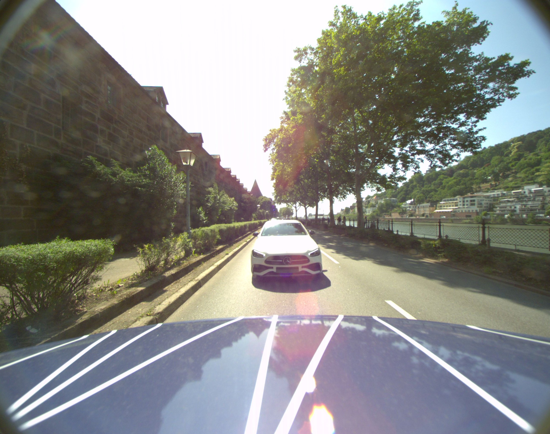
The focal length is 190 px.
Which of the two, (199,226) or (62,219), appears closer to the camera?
(62,219)

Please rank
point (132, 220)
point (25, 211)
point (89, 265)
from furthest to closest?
1. point (132, 220)
2. point (25, 211)
3. point (89, 265)

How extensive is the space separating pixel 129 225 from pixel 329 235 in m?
15.1

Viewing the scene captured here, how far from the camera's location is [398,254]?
878cm

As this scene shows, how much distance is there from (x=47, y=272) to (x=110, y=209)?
22.1ft

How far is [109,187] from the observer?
710 centimetres

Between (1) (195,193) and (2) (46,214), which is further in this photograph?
(1) (195,193)

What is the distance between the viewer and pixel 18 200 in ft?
19.2

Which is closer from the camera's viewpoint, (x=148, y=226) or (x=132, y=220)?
(x=132, y=220)

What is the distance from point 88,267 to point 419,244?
394 inches

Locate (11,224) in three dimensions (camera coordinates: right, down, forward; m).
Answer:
(-7.79, 0.16, 5.70)

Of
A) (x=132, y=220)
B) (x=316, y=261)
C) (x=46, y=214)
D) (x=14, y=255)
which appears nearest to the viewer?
(x=316, y=261)

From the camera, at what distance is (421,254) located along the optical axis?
314 inches

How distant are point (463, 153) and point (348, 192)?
84.7 feet

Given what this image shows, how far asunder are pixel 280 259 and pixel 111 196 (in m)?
7.42

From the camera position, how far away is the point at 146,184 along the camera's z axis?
8293mm

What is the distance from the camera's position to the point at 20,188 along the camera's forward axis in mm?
5834

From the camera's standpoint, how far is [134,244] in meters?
10.7

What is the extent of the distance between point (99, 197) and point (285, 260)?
741cm

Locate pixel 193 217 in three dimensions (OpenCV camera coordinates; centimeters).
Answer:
(-684, -10, 1594)

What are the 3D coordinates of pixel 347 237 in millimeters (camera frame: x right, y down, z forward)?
(5877, 1496, 15863)

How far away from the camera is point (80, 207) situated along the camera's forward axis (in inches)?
275

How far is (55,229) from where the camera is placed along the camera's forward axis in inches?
264
